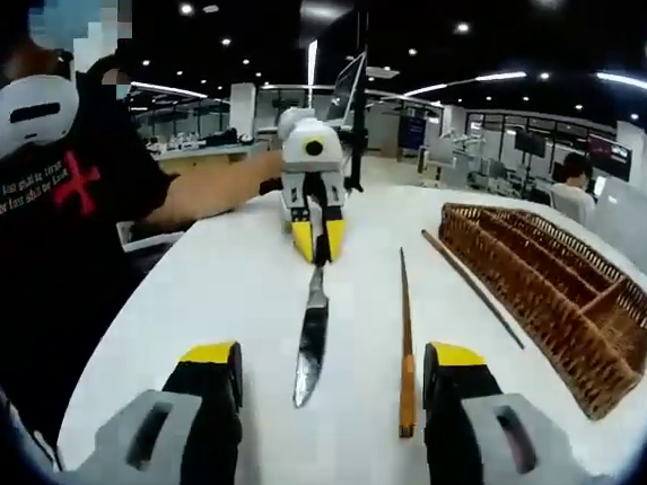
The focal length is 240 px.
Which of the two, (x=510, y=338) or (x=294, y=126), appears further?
(x=294, y=126)

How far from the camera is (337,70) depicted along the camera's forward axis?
15.012 ft

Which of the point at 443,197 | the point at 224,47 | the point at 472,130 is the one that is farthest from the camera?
the point at 472,130

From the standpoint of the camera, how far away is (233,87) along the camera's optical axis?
490.8 cm

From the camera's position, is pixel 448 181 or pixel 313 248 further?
pixel 448 181

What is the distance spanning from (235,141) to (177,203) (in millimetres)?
2073

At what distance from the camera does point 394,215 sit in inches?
16.22

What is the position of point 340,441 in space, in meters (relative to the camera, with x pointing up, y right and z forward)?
(-0.112, 0.008, 0.099)

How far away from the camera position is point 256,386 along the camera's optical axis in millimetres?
129

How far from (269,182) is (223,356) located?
1.000 feet

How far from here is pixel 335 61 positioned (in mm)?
4157

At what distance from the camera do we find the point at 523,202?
2.092ft

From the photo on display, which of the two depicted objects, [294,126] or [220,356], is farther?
[294,126]

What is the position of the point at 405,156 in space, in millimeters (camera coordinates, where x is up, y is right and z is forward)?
(2129, 2023, 5367)

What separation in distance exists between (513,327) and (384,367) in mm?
134

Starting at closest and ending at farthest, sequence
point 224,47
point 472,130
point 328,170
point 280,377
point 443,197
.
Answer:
1. point 280,377
2. point 328,170
3. point 443,197
4. point 224,47
5. point 472,130

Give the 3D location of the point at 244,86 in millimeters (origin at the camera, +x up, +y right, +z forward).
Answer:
(4018, -2071, 4954)

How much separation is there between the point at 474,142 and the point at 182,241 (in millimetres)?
5985

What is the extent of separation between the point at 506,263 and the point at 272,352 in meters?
0.231

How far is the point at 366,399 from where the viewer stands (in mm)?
127

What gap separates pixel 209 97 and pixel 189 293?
683.6 cm

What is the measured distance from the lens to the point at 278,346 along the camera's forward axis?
6.42 inches

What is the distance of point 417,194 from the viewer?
1.839ft
